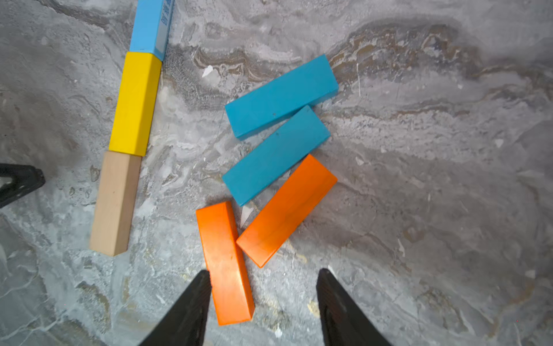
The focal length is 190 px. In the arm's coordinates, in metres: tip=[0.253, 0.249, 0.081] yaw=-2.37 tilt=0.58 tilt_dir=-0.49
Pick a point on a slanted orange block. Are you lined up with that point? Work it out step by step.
Slanted orange block: pixel (287, 209)
Where the gripper would land: (281, 246)
Error right in the image ≈ 0.005 m
Error up in the image ≈ 0.028 m
Image right, in the arm's axes = (cos(yaw), sin(yaw)) = (cos(-2.37), sin(-2.37)) = (-0.717, -0.697)
Image up, in the arm's axes = (-sin(yaw), cos(yaw)) = (0.697, -0.717)
Move = error right × image right + error up × image up = 0.005 × (-0.717, -0.697) + 0.028 × (0.697, -0.717) = (0.016, -0.024) m
Target = tip + move = (0.253, 0.249) + (0.016, -0.024) = (0.269, 0.225) m
Distance to move = √(0.016² + (-0.024)²) = 0.029 m
Lined up (within 0.02 m)? 0.029 ≥ 0.02, so no
